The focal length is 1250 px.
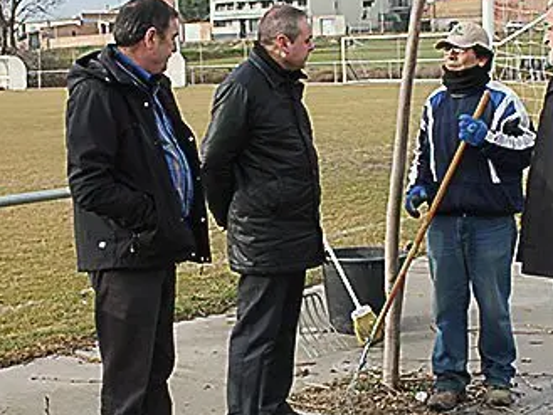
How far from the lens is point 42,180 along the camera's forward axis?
19316mm

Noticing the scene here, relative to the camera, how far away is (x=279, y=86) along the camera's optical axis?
5.39 m

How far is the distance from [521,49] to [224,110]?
10028 millimetres

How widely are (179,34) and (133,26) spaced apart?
8.2 inches

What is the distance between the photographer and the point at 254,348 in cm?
549

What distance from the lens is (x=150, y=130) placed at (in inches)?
182

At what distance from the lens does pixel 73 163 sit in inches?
174

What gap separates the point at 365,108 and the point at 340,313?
27676 millimetres

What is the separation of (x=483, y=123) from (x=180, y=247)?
163 cm

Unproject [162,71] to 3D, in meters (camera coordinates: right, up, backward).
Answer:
(-0.43, 0.51, -4.72)

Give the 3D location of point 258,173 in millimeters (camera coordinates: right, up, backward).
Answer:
(-79, 145, -5402)

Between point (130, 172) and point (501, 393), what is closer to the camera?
point (130, 172)

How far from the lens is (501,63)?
14327 mm

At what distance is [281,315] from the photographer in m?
5.54

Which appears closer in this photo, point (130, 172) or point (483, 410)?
point (130, 172)

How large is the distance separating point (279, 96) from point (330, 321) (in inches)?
107

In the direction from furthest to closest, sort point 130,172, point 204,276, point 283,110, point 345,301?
point 204,276
point 345,301
point 283,110
point 130,172

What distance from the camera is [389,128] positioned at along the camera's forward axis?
2722 centimetres

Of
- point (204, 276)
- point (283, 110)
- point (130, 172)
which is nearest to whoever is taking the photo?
point (130, 172)

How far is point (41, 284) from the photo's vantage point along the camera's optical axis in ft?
33.8

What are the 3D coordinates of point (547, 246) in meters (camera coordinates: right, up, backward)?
(1.10, -0.16, -5.03)

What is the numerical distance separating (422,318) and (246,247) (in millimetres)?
2921

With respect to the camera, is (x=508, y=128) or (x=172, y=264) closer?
(x=172, y=264)
